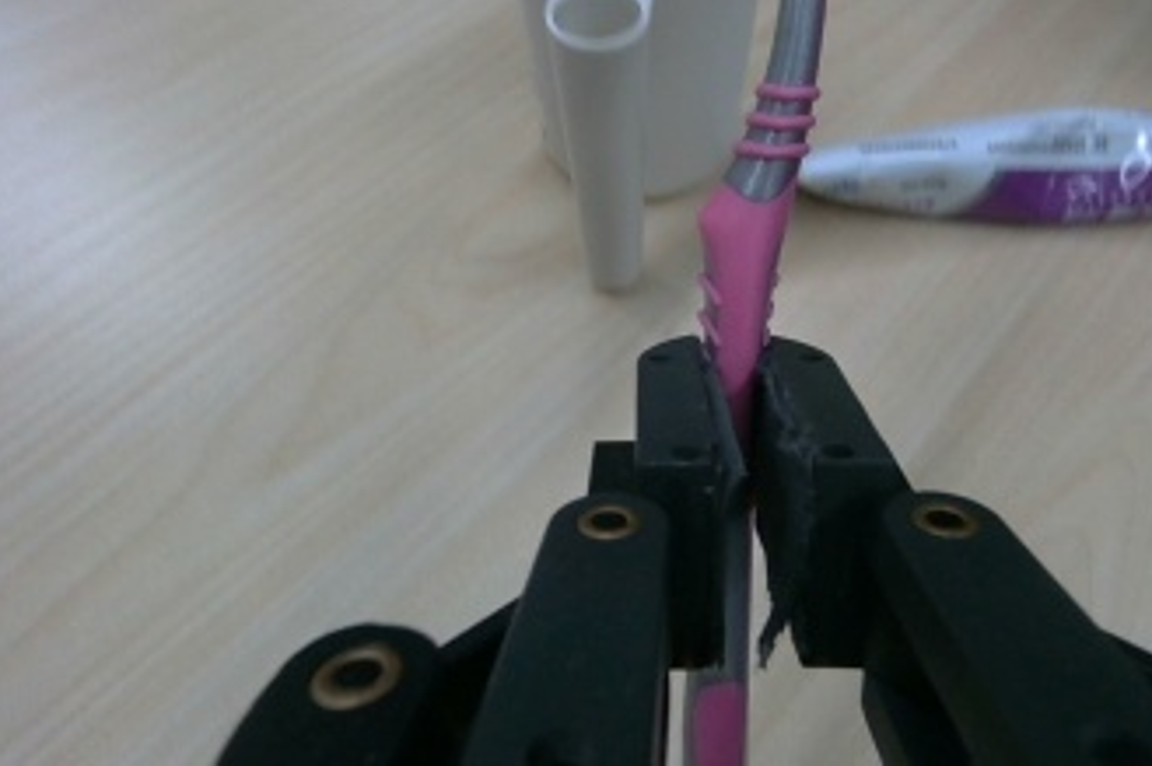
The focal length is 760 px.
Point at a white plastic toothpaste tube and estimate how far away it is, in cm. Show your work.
Location: (1052, 166)
Endpoints: (1078, 110), (1078, 222)
Apparent size = 222 − 110 = 112 px
Physical size ≈ 3.7 cm
Depth = focal length × physical size ÷ apparent size = 760 × 3.7 ÷ 112 = 25.1 cm
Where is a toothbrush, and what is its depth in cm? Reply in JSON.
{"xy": [747, 208], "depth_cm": 9.2}
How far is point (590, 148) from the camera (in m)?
0.189
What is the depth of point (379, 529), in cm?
20.2
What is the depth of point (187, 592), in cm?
19.1
